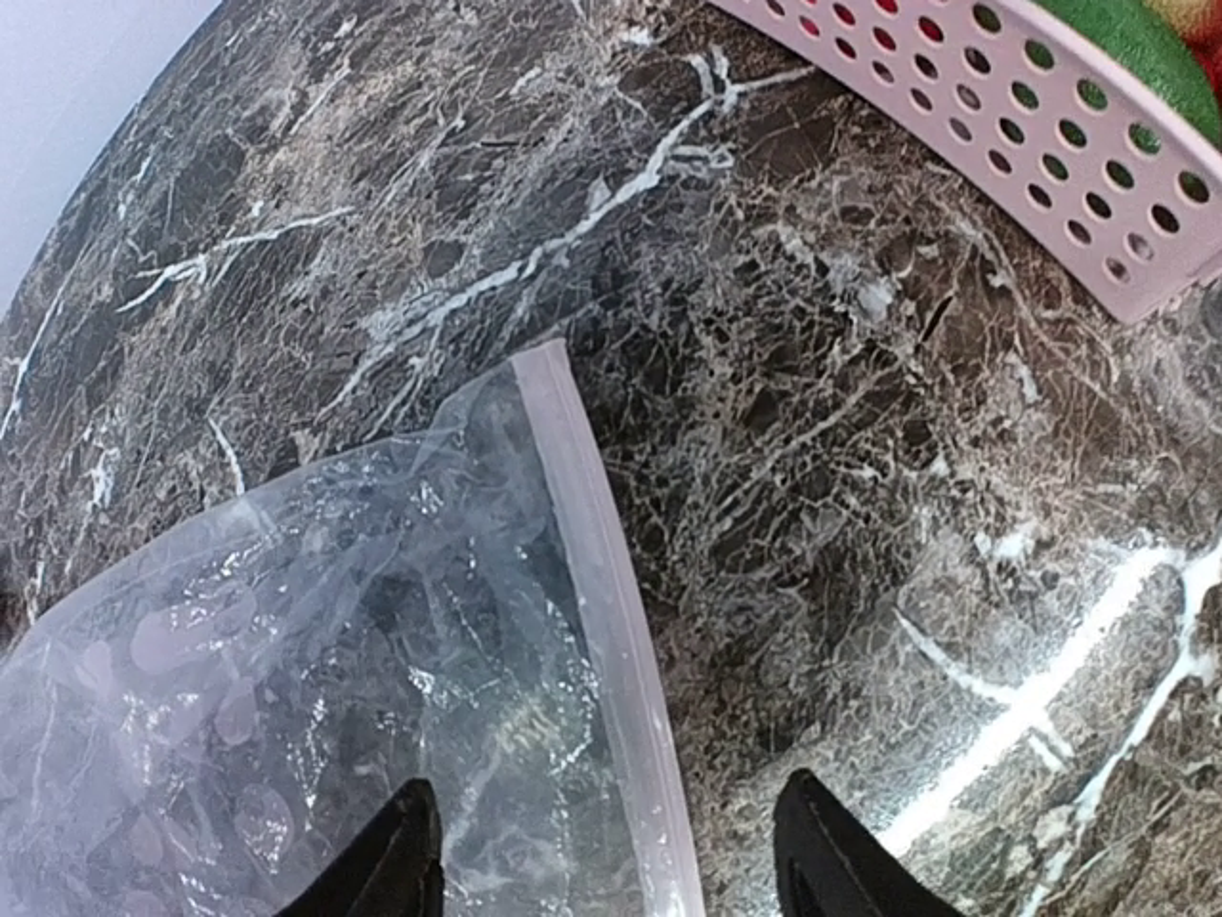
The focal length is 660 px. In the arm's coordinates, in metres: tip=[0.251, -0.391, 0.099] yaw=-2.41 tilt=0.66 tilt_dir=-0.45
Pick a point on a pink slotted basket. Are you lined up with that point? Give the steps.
Pink slotted basket: pixel (1016, 100)
Spot straight below the gripper: (695, 708)
Offset right in the picture ≈ 0.097 m
Offset up in the picture ≈ 0.143 m
Picture right, in the arm's axes = (cos(yaw), sin(yaw)) = (cos(-2.41), sin(-2.41)) = (-0.744, -0.668)
Picture up, in the arm's axes = (-sin(yaw), cos(yaw)) = (0.668, -0.744)
Move = offset right × picture right + offset up × picture up = 0.097 × (-0.744, -0.668) + 0.143 × (0.668, -0.744) = (0.023, -0.171) m
Target = tip + move = (0.251, -0.391) + (0.023, -0.171) = (0.274, -0.562) m
Length of the move = √(0.023² + (-0.171)²) = 0.173 m
Lined up (within 0.02 m)? 0.173 ≥ 0.02, so no
